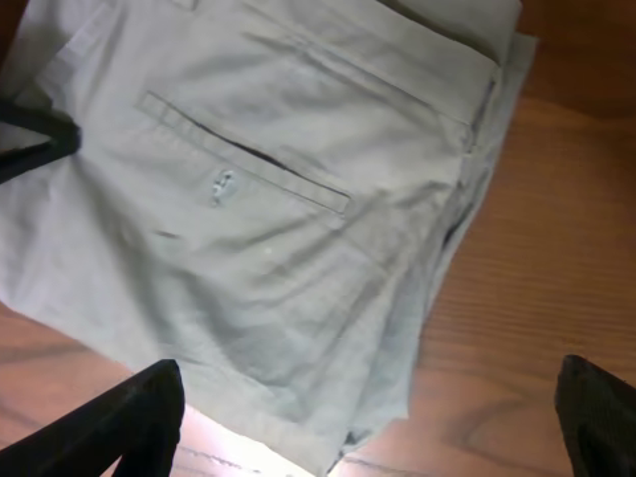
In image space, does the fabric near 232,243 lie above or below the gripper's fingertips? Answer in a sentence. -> In the image, the fabric near 232,243 is above the gripper's fingertips.
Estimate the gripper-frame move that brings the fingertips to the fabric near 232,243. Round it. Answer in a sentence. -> You'd move 9cm to the left, 5cm down and 18cm forward.
